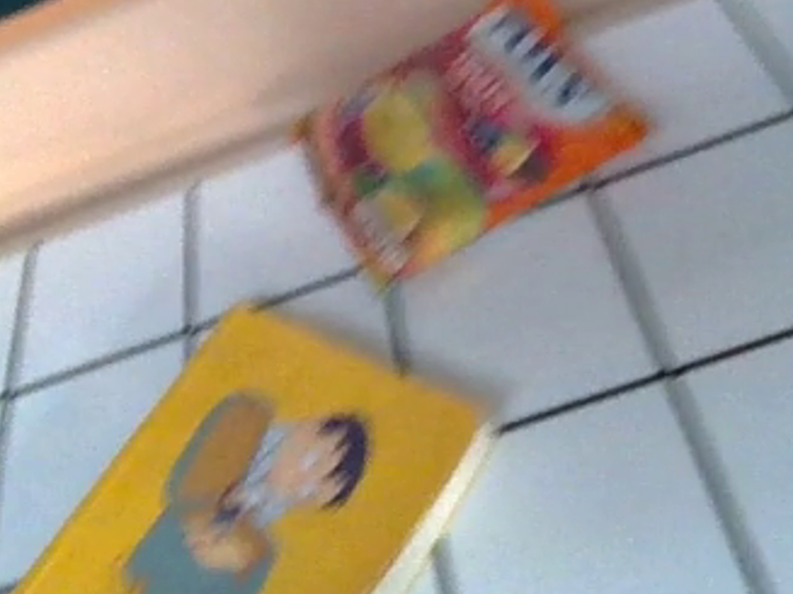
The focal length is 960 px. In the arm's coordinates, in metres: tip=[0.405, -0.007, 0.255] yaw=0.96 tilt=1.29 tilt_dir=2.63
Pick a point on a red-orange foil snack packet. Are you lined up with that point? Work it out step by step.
Red-orange foil snack packet: at (464, 127)
Where the gripper would land, going straight down: below the image
Offset right in the image: about -0.046 m
Offset up in the image: about 0.283 m
Image right, in the arm's axes = (cos(yaw), sin(yaw)) = (cos(0.96), sin(0.96)) = (0.574, 0.819)
Image up, in the arm's axes = (-sin(yaw), cos(yaw)) = (-0.819, 0.574)
Move = offset right * image right + offset up * image up = -0.046 * (0.574, 0.819) + 0.283 * (-0.819, 0.574) = (-0.258, 0.125) m
Target = tip + move = (0.405, -0.007) + (-0.258, 0.125) = (0.147, 0.118) m
Length of the move = sqrt((-0.258)^2 + 0.125^2) = 0.287 m
Lined up (within 0.02 m)? 0.287 >= 0.02, so no
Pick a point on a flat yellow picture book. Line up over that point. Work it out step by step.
Flat yellow picture book: at (234, 539)
Where the gripper would land, going straight down: below the image
Offset right in the image: about -0.152 m
Offset up in the image: about 0.118 m
Image right, in the arm's axes = (cos(yaw), sin(yaw)) = (cos(0.96), sin(0.96)) = (0.574, 0.819)
Image up, in the arm's axes = (-sin(yaw), cos(yaw)) = (-0.819, 0.574)
Move = offset right * image right + offset up * image up = -0.152 * (0.574, 0.819) + 0.118 * (-0.819, 0.574) = (-0.184, -0.057) m
Target = tip + move = (0.405, -0.007) + (-0.184, -0.057) = (0.221, -0.064) m
Length of the move = sqrt((-0.184)^2 + (-0.057)^2) = 0.193 m
Lined up to begin with (within 0.02 m)? 0.193 >= 0.02, so no
